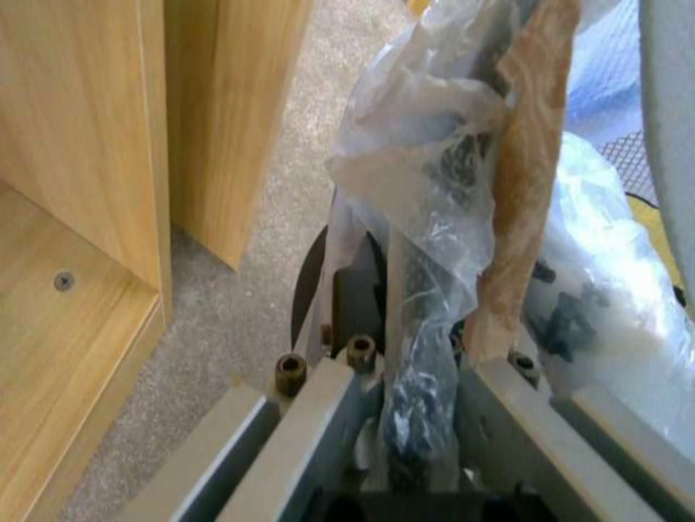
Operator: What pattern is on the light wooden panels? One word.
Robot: Woodgrain
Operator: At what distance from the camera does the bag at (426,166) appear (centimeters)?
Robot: 10.1cm
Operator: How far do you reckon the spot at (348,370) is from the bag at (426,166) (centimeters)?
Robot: 4.8cm
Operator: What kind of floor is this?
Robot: The floor is covered with a greyish carpet.
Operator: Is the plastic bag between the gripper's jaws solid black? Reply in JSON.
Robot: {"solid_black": false, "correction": "The plastic bag is clear and see-through."}
